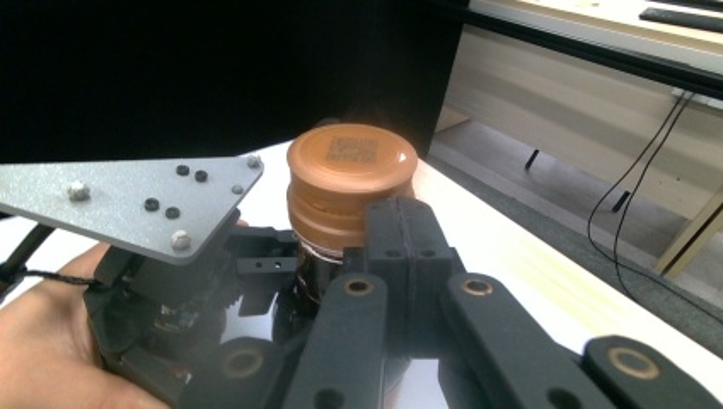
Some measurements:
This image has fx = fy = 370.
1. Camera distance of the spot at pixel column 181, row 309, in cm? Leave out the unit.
13.5
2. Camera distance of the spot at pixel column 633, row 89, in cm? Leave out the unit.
114.4
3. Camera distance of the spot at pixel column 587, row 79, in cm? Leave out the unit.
122.9
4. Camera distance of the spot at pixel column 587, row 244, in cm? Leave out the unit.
141.4
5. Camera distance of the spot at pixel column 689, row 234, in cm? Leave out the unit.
119.8
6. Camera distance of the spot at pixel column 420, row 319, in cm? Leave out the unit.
8.2
